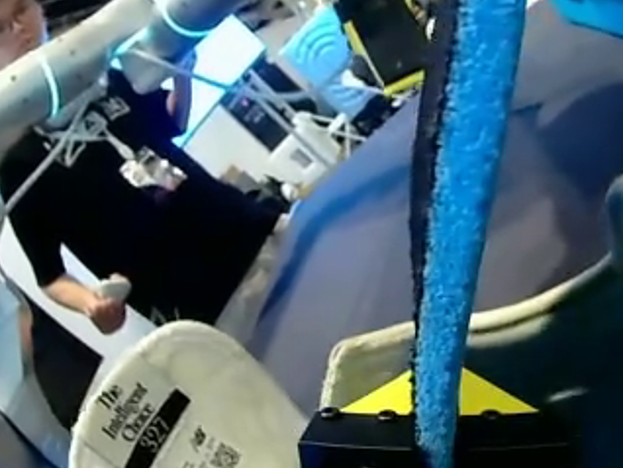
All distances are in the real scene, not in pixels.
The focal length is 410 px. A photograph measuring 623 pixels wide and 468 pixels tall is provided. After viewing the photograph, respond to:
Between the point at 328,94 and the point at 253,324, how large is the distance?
9.448ft

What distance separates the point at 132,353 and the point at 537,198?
274mm

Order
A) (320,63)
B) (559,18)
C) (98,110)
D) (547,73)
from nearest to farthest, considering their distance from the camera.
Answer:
(547,73) < (559,18) < (98,110) < (320,63)

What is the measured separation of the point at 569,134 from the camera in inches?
11.00

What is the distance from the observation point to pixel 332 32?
9.507 feet

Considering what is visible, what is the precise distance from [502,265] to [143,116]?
2.882 feet

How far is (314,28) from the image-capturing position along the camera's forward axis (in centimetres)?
293.6

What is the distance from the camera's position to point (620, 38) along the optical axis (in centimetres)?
29.2

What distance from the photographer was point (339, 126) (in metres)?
4.09

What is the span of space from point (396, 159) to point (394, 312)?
0.32 metres

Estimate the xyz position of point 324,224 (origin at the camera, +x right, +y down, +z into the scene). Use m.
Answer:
(0.021, -0.016, 0.687)

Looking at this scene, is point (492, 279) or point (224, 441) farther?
point (492, 279)

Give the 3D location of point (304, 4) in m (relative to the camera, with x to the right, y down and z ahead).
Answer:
(-0.288, -3.135, 5.151)

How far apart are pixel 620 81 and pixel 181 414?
37.7 centimetres

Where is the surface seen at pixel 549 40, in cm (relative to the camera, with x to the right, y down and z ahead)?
(29.3, -25.8, 42.7)

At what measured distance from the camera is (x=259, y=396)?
13.7cm

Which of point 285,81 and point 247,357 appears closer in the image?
point 247,357

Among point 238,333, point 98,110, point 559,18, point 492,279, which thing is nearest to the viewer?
point 492,279

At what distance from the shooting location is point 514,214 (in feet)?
0.92

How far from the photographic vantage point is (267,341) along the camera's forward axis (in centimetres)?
55.6

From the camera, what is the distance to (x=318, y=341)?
42.4 cm

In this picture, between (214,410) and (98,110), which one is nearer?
(214,410)

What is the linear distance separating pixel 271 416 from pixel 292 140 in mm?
4791
